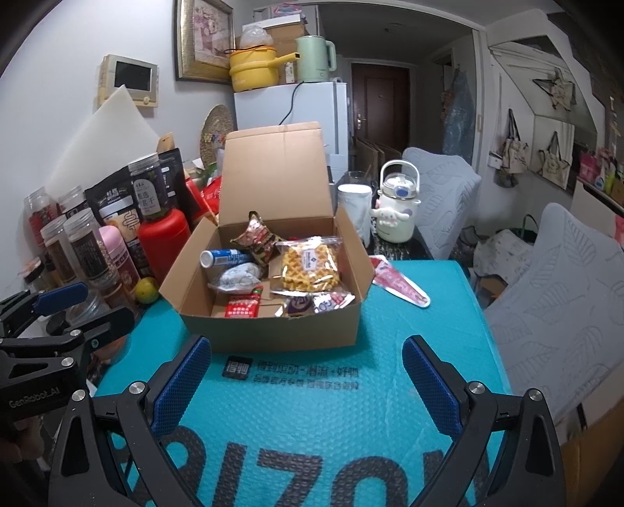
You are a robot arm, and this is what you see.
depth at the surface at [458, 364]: 0.271 meters.
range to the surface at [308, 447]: 0.211 meters.
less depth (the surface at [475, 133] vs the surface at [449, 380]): The surface at [449, 380].
